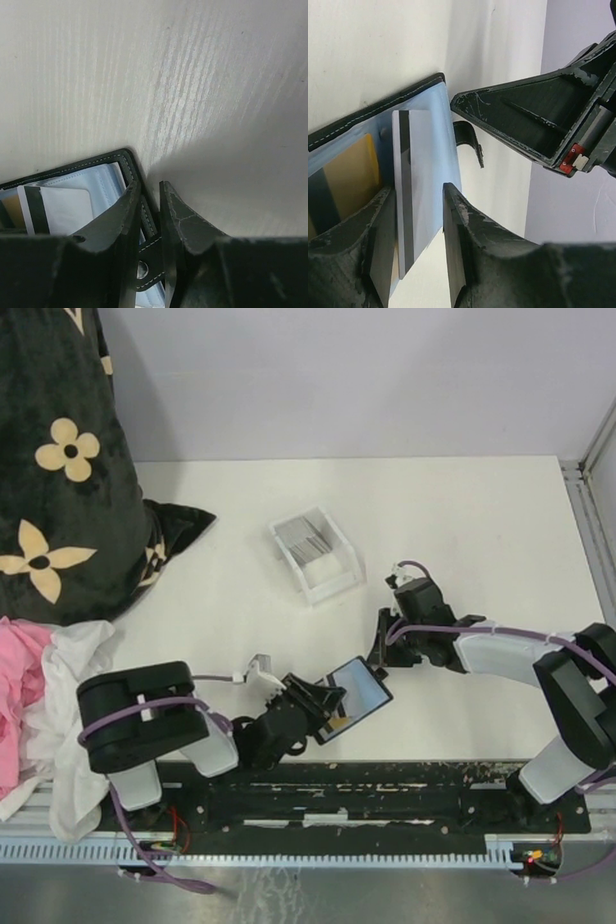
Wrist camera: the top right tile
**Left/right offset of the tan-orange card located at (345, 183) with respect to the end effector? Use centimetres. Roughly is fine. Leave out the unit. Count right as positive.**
-3

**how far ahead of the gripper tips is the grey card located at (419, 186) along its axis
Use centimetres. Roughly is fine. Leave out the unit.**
1

